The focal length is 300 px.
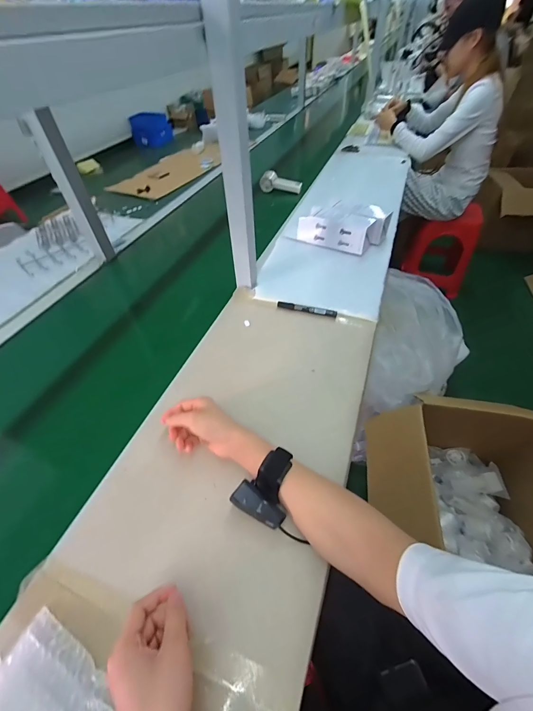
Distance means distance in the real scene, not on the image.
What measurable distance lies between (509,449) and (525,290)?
4.990ft

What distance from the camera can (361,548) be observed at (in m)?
0.335

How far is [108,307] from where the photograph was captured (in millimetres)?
877

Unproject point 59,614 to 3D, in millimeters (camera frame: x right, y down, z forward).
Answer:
(-237, 297, 341)

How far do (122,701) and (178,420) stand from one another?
0.274 metres

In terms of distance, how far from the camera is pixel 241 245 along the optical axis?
2.107ft

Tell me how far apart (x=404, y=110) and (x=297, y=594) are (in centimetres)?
188.7

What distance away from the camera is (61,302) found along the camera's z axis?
77.5 cm

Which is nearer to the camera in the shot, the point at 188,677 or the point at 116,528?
the point at 188,677

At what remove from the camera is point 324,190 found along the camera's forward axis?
3.076ft

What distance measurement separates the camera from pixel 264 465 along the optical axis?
0.396 m

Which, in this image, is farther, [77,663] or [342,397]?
[342,397]

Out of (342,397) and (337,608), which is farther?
(342,397)

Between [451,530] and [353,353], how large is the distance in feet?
2.040

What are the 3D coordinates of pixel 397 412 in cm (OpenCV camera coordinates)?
(37.7, 16.3, 85.4)

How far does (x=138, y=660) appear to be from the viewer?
26.1cm

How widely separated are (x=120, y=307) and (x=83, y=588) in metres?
0.727

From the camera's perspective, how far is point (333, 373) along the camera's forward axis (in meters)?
0.682

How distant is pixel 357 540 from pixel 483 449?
0.874m

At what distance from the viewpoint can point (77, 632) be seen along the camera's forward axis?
13.01 inches

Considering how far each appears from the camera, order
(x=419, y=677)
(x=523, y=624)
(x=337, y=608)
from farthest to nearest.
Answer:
1. (x=337, y=608)
2. (x=419, y=677)
3. (x=523, y=624)

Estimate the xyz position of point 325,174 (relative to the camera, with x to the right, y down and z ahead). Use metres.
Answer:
(0.214, -0.656, 1.077)

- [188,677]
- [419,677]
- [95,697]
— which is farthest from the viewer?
[419,677]
